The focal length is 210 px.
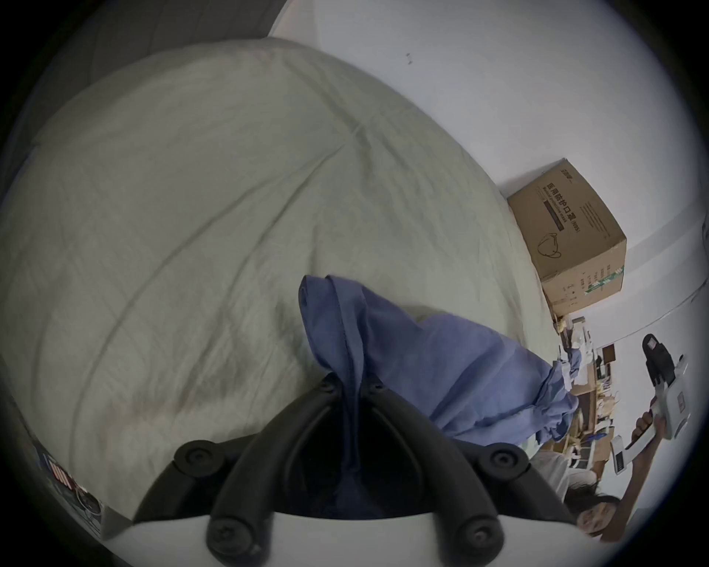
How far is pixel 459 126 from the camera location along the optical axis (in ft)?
2.413

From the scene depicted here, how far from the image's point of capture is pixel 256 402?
3.56 inches

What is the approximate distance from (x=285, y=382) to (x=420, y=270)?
15.5cm

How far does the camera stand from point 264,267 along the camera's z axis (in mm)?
120

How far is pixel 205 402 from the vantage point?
76mm

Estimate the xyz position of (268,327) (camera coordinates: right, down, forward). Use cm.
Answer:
(-4.8, 2.4, 10.9)

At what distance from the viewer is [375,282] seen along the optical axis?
0.162 m

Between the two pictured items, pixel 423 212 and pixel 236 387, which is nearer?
pixel 236 387

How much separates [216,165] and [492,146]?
3.942 ft

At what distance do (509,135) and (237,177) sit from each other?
1.214 meters

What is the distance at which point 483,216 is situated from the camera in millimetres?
417

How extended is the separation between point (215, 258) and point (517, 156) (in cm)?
132.7

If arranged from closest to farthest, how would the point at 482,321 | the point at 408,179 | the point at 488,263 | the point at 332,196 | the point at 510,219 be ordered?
the point at 332,196 < the point at 482,321 < the point at 408,179 < the point at 488,263 < the point at 510,219

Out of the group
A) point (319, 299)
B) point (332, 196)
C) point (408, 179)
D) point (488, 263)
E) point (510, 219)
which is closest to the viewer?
point (319, 299)

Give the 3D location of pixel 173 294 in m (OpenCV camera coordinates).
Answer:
(-0.096, 0.005, 0.085)

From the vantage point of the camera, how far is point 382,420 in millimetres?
67

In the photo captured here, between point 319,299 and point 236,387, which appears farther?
point 319,299

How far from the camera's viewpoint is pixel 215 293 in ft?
0.323

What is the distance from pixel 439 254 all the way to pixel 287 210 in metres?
0.174

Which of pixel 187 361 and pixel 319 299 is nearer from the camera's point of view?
pixel 187 361

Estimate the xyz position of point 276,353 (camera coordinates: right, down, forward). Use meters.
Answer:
(-0.043, 0.038, 0.106)

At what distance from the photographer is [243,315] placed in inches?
4.09

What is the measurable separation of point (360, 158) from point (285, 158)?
0.097 meters
